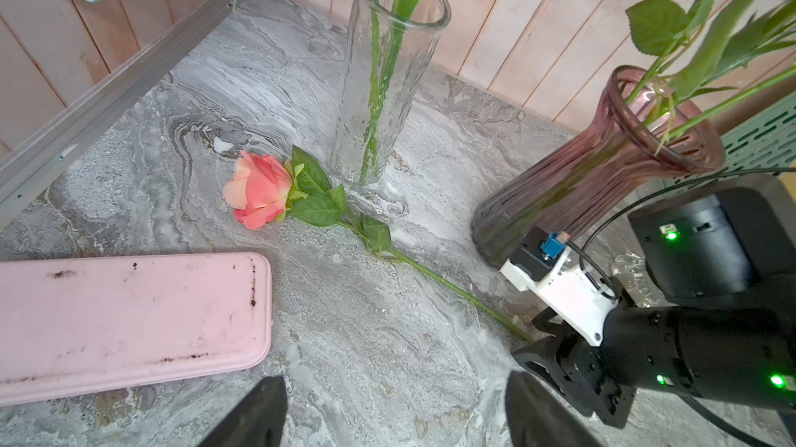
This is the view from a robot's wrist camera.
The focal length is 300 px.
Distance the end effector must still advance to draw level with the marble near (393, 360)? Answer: Roughly 138 millimeters ahead of the tips.
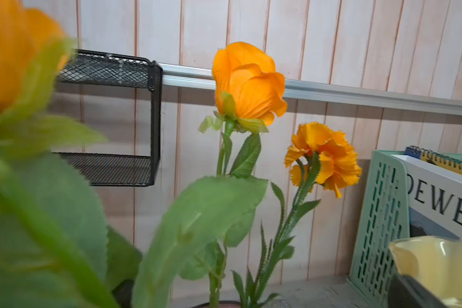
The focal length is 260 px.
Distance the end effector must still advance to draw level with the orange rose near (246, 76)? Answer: Roughly 140 millimeters ahead of the tips.
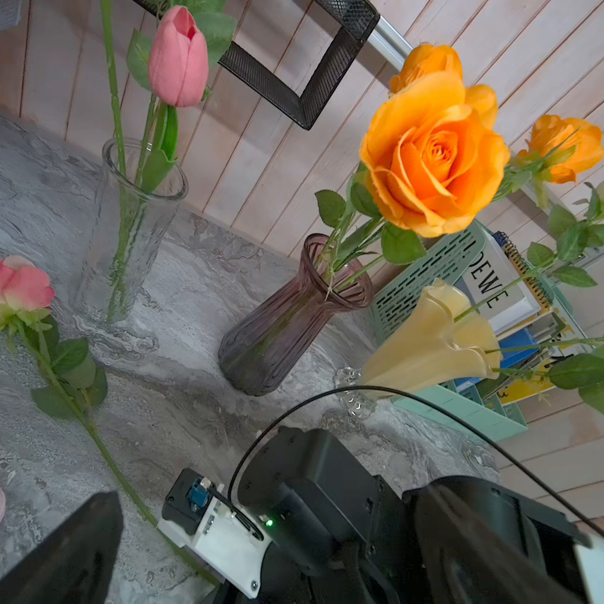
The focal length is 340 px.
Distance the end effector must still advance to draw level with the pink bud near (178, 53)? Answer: Roughly 169 millimeters ahead of the tips.
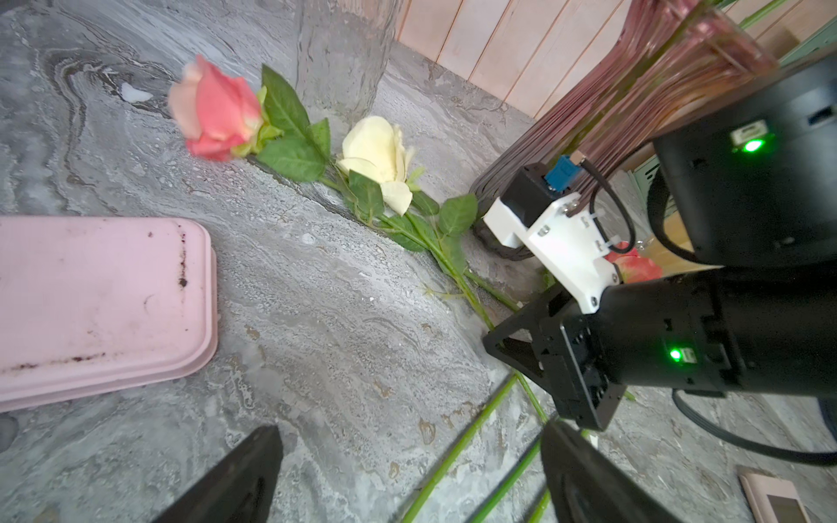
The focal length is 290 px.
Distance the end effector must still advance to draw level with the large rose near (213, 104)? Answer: Roughly 161 millimeters ahead of the tips.
